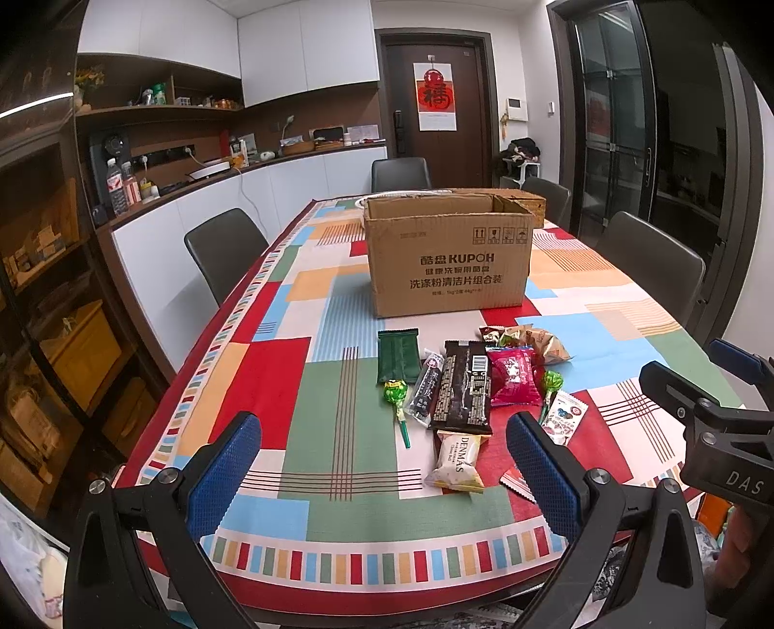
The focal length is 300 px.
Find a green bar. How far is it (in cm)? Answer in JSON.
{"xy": [453, 555], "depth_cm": 17.5}
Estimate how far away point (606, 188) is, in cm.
133.2
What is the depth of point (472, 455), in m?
0.222
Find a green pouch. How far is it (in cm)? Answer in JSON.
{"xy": [399, 352], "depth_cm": 36.3}
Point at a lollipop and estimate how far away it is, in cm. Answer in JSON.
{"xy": [396, 389], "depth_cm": 30.2}
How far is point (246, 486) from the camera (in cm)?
23.5
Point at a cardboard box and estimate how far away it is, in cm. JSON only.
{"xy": [444, 252], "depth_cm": 37.6}
